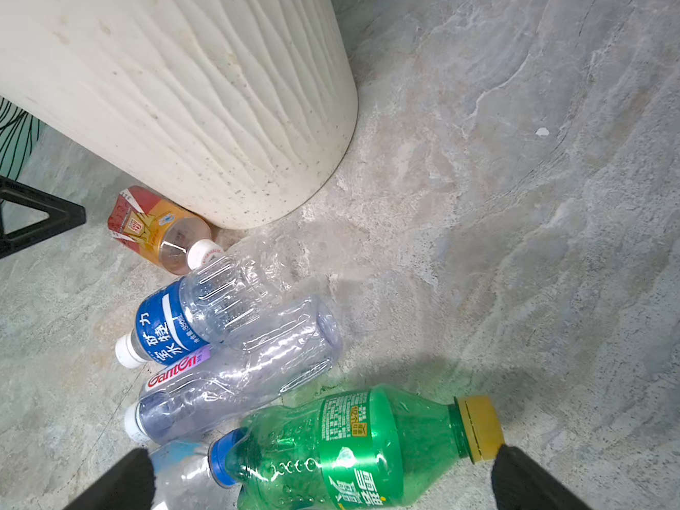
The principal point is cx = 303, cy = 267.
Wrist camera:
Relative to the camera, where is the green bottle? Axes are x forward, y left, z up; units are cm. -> (18.2, -1.9, -8.9)
